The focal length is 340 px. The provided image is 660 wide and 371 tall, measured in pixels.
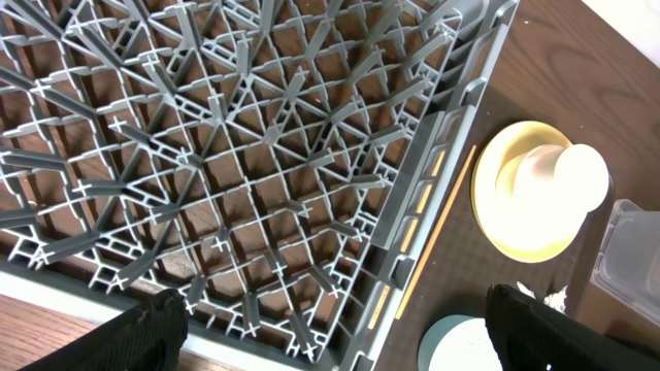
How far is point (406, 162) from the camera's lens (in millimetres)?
392

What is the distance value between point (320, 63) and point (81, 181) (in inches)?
10.26

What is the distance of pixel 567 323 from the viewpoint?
0.067 m

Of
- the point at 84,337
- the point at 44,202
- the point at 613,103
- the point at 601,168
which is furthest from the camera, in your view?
the point at 613,103

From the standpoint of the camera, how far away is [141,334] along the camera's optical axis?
7.4 centimetres

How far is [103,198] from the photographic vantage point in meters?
0.317

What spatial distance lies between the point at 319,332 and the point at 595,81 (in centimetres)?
53.9

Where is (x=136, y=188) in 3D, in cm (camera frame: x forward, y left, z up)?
(32.6, 19.1, -0.2)

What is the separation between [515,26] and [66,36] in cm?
53.5

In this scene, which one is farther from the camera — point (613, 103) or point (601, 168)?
point (613, 103)

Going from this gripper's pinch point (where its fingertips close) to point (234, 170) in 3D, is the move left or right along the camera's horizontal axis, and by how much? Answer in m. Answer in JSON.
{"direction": "left", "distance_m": 0.101}

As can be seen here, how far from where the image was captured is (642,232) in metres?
0.472

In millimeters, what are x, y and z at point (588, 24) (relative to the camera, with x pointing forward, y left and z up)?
(500, -387, 244)

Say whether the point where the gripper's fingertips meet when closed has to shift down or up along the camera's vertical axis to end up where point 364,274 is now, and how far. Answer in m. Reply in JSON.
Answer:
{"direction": "down", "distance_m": 0.064}

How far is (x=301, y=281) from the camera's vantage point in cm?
36.9

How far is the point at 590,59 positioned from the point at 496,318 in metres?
0.582

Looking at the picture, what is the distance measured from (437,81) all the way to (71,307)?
449 mm

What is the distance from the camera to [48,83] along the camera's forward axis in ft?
1.020

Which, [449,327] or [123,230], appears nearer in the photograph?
[123,230]

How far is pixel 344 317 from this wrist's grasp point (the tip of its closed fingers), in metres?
0.297

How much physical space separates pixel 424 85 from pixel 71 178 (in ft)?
1.170

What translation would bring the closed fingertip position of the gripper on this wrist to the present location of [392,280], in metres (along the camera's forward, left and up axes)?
(0.215, -0.057, -0.054)

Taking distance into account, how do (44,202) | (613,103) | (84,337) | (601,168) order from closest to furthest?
(84,337) < (44,202) < (601,168) < (613,103)

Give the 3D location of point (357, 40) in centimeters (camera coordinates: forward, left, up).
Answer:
(38.7, -2.9, 16.8)

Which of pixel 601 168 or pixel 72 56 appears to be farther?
pixel 601 168

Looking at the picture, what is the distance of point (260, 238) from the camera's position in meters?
0.359

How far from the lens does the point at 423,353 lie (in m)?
0.398
